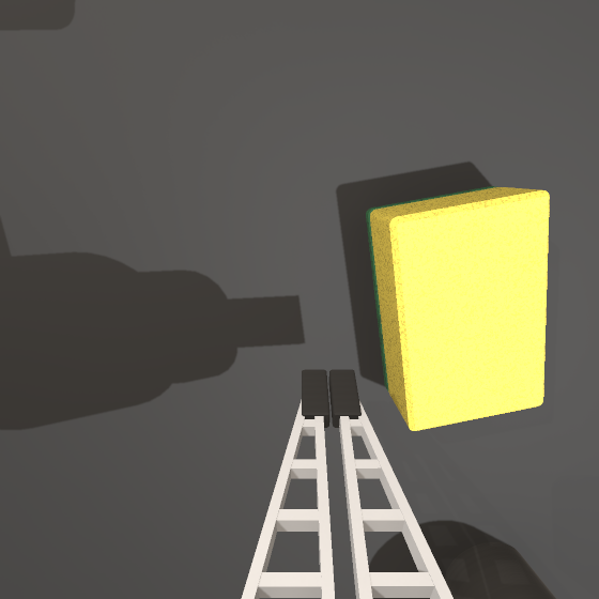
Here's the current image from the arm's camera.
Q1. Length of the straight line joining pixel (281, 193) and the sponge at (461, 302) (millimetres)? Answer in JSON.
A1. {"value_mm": 84}

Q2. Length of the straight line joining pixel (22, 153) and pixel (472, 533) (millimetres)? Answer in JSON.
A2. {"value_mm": 297}

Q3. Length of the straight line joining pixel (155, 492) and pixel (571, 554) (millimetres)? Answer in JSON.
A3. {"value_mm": 254}

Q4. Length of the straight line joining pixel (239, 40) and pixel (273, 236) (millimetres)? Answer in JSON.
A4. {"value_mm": 75}

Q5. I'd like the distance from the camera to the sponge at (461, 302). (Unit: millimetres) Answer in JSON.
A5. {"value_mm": 153}

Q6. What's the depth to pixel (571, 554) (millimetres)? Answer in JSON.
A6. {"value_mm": 254}

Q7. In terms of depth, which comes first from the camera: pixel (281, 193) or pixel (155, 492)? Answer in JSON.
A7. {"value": "pixel (281, 193)"}

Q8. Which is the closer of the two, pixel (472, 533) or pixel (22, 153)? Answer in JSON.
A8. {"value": "pixel (22, 153)"}

